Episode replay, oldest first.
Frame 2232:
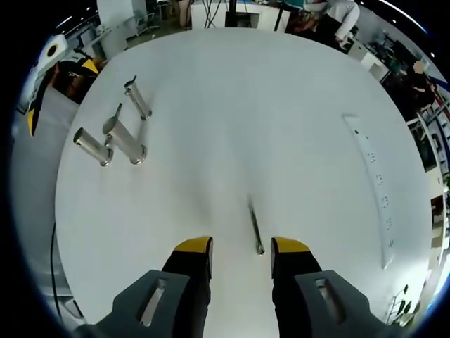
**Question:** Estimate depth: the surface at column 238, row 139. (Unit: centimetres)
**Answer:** 16.7 centimeters

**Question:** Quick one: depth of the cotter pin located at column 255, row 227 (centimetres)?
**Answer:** 13.5 centimeters

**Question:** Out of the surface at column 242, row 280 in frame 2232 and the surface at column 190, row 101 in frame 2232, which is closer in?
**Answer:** The surface at column 242, row 280 in frame 2232

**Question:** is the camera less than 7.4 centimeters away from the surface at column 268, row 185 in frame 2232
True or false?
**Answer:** False

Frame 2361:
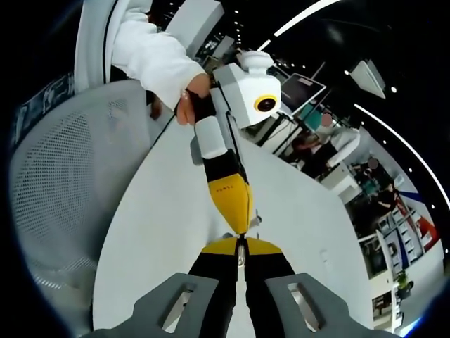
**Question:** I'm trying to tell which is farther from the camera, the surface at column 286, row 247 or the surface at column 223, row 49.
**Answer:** The surface at column 223, row 49

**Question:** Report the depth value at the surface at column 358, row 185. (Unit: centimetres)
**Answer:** 283.0 centimeters

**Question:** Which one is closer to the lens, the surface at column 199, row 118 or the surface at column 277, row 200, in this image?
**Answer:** The surface at column 199, row 118

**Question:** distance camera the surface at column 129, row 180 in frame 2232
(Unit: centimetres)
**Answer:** 14.1 centimeters

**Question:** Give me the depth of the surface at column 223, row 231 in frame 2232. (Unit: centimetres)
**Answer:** 13.2 centimeters

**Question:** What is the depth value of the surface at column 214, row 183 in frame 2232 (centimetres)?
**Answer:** 14.7 centimeters

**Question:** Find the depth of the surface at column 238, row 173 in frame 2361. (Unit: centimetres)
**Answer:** 11.3 centimeters

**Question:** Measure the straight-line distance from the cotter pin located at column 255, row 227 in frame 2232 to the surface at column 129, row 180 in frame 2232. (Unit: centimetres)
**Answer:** 14.7 centimeters

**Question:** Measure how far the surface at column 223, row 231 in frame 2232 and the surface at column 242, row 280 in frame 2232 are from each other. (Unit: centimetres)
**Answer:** 5.4 centimeters

